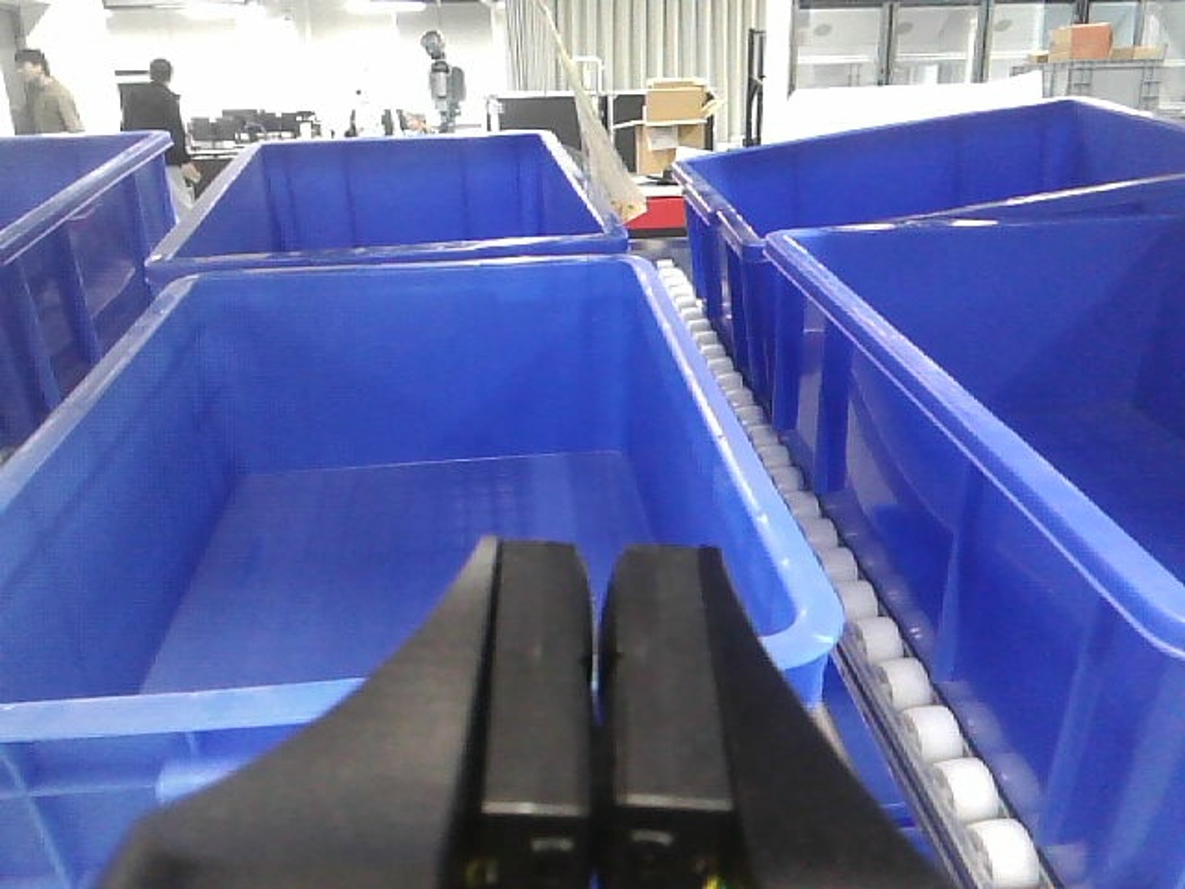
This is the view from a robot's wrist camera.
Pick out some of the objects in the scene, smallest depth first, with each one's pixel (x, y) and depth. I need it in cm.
- blue plastic bin: [991, 417], 41.1 cm
- blue plastic bin: [273, 480], 67.1 cm
- blue plastic bin: [80, 217], 83.8 cm
- blue plastic bin: [734, 200], 100.4 cm
- blue plastic bin: [443, 199], 104.7 cm

